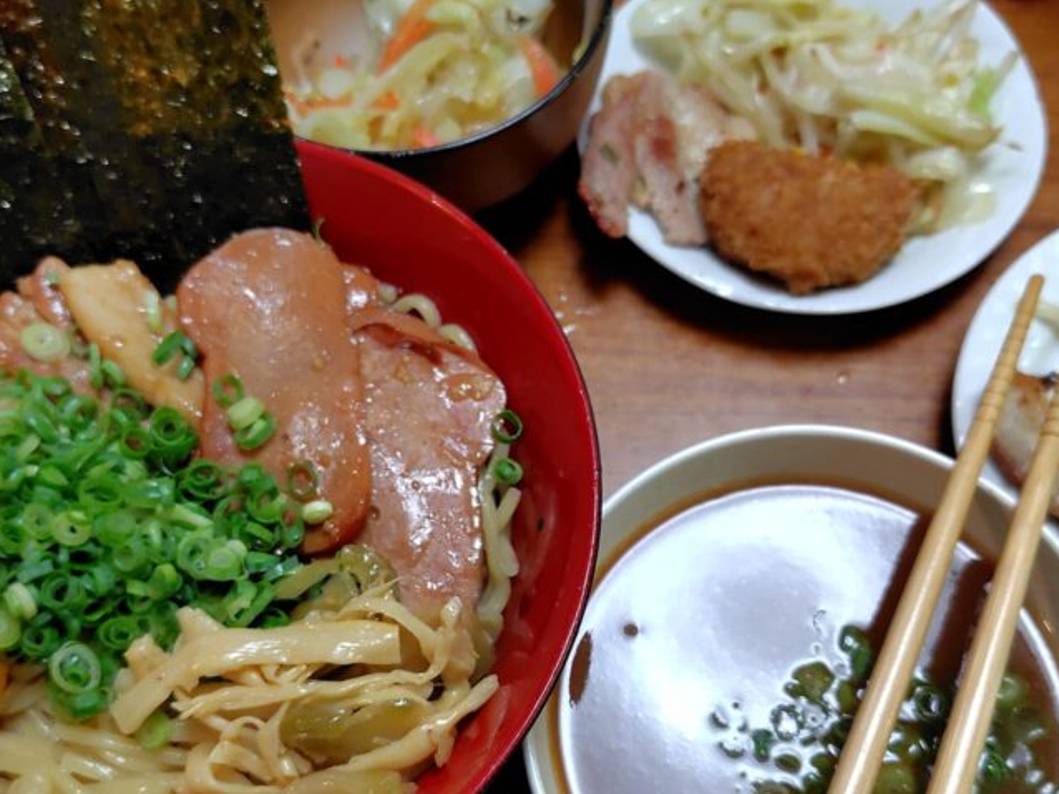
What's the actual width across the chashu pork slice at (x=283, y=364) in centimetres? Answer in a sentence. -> For the chashu pork slice at (x=283, y=364), the width is 4.5 centimetres.
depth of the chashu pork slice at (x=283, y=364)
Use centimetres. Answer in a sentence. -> The distance between the camera and the chashu pork slice at (x=283, y=364) comes out to 48.5 centimetres.
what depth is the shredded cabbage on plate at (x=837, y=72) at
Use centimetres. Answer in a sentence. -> The shredded cabbage on plate at (x=837, y=72) lies at roughly 56.9 centimetres from the camera.
